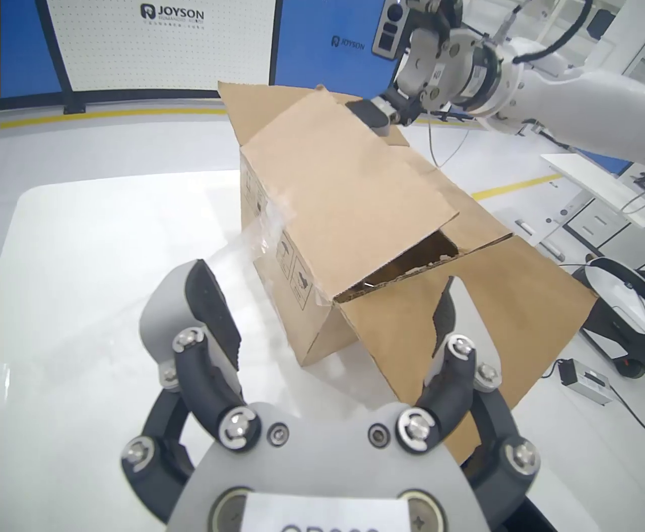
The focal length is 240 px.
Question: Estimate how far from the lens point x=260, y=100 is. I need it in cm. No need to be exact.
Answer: 33 cm

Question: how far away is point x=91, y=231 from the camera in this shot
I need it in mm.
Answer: 342 mm

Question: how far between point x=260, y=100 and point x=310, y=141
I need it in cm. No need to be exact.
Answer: 16 cm

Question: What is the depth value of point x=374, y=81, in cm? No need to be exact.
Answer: 254 cm

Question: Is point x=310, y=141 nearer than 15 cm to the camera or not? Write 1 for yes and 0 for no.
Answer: 0

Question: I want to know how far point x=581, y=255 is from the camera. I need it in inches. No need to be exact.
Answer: 79 in

